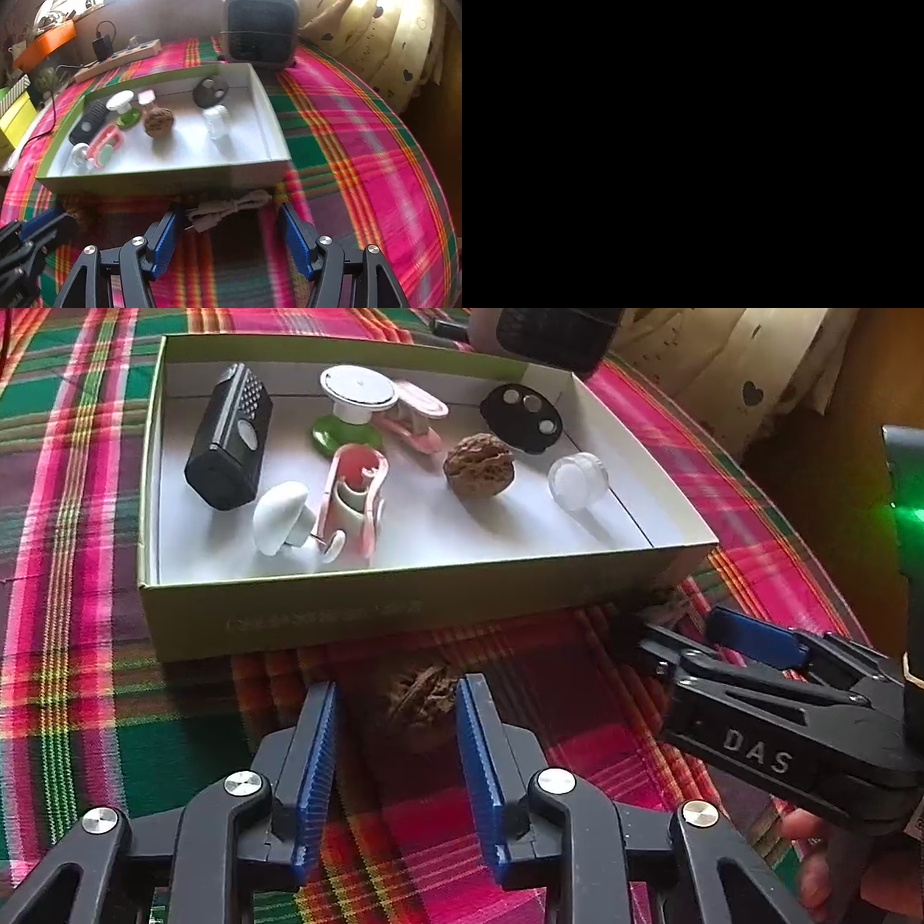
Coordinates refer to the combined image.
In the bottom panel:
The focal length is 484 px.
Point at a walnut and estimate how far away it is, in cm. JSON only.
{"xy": [478, 465], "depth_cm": 19.9}
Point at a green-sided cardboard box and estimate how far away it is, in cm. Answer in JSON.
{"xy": [419, 602], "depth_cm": 14.2}
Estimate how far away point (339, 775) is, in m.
0.12
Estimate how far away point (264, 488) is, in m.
0.18
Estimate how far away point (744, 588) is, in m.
0.25
